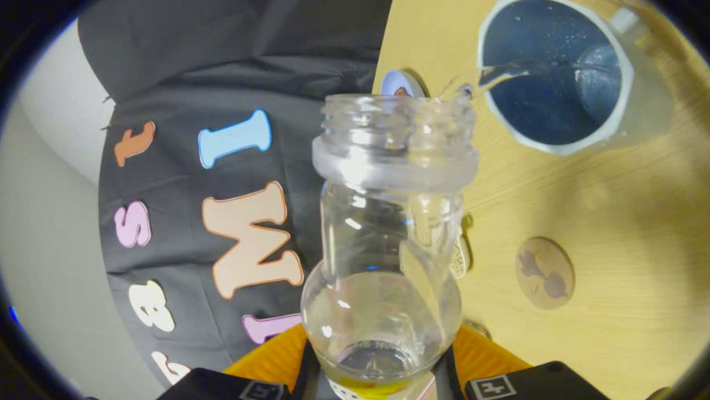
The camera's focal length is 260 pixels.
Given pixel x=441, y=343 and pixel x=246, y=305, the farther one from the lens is pixel x=246, y=305.
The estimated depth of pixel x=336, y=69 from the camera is 86.9 cm.
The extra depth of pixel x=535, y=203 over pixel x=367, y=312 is 13.2 cm.
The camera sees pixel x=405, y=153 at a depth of 6.3 cm.
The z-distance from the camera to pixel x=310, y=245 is 77.7 cm.
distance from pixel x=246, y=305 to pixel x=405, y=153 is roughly 88.3 cm
